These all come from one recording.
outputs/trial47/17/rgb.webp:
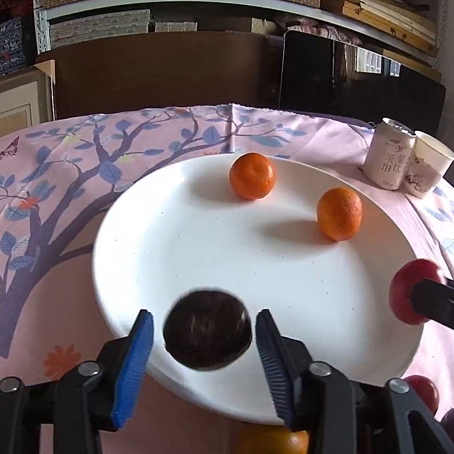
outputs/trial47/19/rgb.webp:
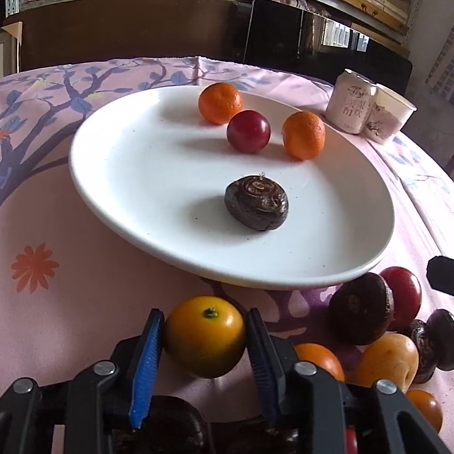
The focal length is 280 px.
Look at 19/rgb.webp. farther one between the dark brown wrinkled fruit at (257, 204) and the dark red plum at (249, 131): the dark red plum
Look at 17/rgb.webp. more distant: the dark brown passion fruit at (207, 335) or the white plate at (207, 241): the white plate
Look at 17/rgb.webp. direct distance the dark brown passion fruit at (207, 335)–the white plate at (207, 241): 0.123 metres
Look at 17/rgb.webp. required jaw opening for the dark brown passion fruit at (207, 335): 0.038 metres
